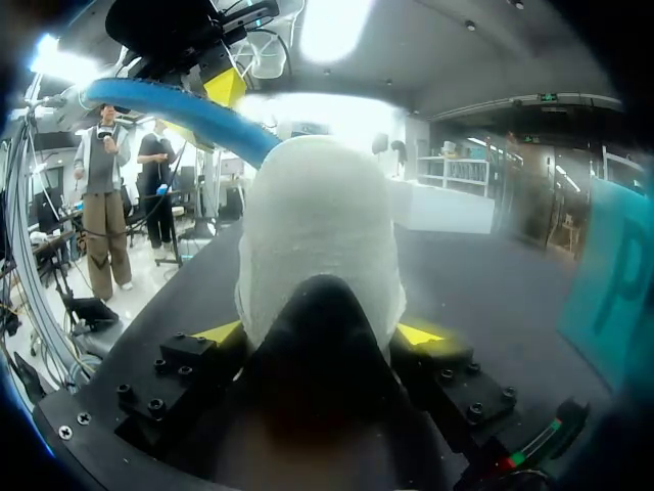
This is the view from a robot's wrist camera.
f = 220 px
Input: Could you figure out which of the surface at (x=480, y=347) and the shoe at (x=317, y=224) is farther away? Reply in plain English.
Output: For the surface at (x=480, y=347) versus the shoe at (x=317, y=224), the deeper object is the surface at (x=480, y=347).
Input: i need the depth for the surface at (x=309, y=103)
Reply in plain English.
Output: From the viewpoint of this photo, the surface at (x=309, y=103) is 158.3 inches away.
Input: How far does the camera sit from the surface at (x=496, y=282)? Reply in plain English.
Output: Along the camera's viewing axis, the surface at (x=496, y=282) is 8.2 inches out.
